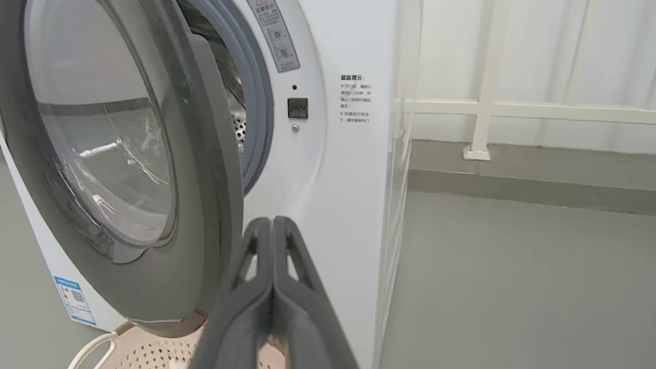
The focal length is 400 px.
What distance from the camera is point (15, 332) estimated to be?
0.712 m

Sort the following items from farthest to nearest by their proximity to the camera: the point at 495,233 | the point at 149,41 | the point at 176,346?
the point at 495,233 > the point at 176,346 > the point at 149,41

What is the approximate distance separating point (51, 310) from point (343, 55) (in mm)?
834

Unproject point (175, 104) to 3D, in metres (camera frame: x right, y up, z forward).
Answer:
(-0.099, 0.051, 0.238)

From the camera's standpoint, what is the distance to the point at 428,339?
2.457 ft

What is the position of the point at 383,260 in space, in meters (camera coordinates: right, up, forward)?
(0.060, -0.089, 0.484)

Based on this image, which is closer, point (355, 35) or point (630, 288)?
point (355, 35)

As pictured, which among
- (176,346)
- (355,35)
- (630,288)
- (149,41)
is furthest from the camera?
(630,288)

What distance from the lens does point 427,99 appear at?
120.9cm

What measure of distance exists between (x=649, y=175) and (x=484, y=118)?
494mm

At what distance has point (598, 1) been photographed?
3.559 feet

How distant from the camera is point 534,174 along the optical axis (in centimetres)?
123.2

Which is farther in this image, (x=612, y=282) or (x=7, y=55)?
(x=612, y=282)

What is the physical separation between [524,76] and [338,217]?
3.228ft

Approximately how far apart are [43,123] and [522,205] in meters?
1.187

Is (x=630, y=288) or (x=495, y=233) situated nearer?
(x=630, y=288)

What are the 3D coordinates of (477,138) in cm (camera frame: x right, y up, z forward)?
(41.8, 13.2, 121.8)

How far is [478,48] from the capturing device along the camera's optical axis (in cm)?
117.9

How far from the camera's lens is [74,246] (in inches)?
20.21

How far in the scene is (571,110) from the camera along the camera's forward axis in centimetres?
115.1

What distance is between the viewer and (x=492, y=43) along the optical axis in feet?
3.624

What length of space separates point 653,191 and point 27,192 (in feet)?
4.902

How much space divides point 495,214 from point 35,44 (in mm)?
1101
